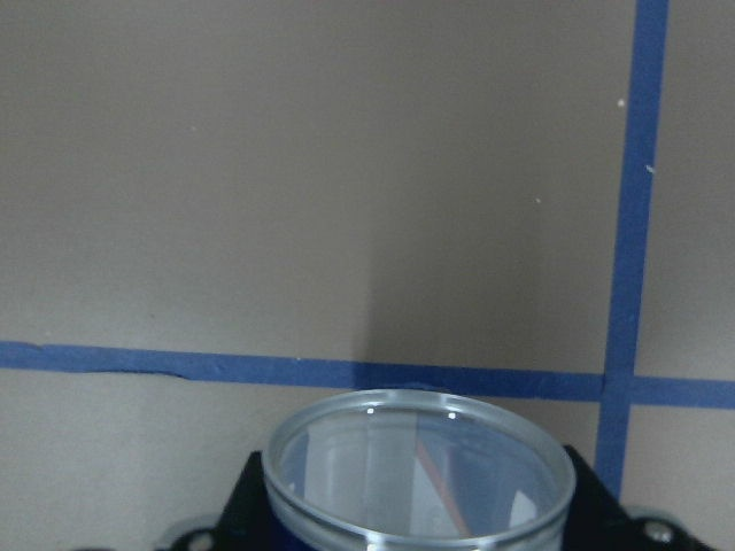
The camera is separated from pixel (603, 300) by 17.7 centimetres.
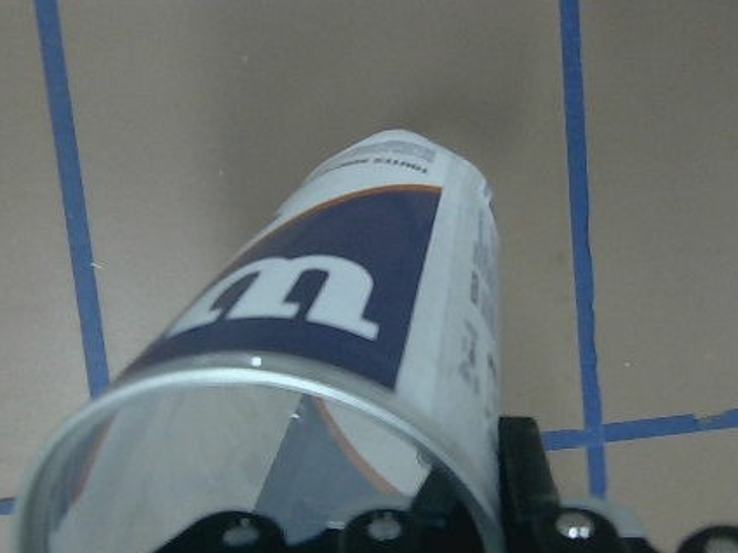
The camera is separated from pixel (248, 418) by 21.7 centimetres.
